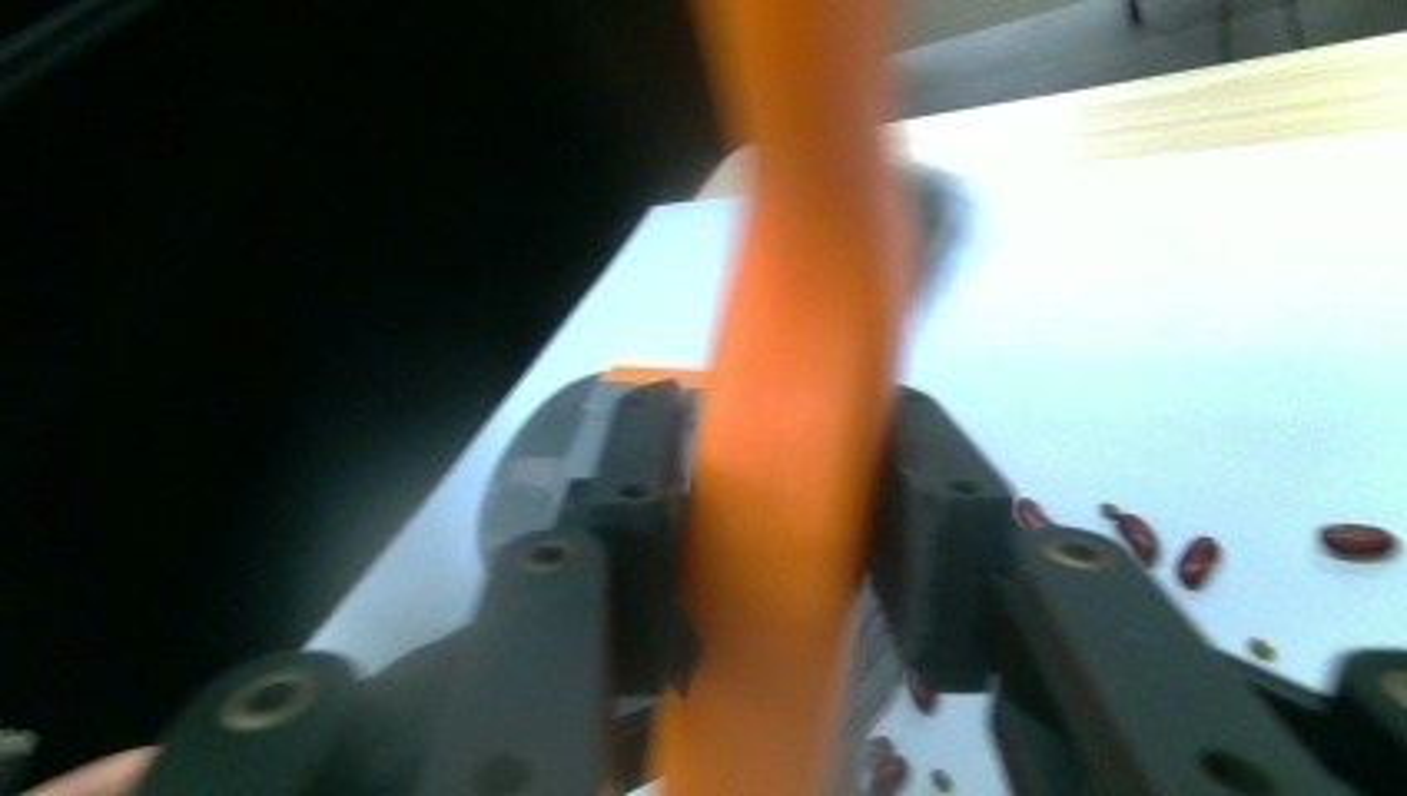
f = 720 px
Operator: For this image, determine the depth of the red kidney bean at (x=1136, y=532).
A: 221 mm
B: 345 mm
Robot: A
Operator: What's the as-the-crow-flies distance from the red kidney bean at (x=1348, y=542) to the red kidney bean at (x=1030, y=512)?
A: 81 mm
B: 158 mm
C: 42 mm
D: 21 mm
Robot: A
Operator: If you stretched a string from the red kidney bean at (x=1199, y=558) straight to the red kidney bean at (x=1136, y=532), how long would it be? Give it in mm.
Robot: 18 mm
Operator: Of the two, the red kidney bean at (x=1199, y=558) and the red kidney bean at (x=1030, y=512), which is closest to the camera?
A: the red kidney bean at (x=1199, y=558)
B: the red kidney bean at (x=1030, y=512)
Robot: A
